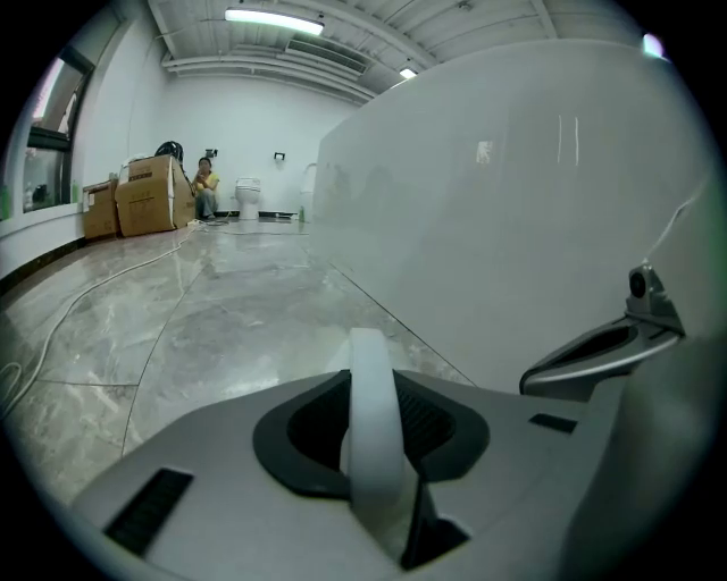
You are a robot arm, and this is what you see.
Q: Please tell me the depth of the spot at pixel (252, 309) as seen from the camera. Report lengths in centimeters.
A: approx. 30.7 cm
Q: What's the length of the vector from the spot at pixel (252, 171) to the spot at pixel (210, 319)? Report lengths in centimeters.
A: approx. 306.9 cm
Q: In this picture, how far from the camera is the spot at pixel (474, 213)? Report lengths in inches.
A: approx. 8.4 in
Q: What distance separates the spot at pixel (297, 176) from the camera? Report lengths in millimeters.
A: approx. 2480 mm
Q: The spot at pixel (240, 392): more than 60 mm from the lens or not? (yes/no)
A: yes
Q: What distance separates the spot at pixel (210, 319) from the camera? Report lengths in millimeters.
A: approx. 250 mm
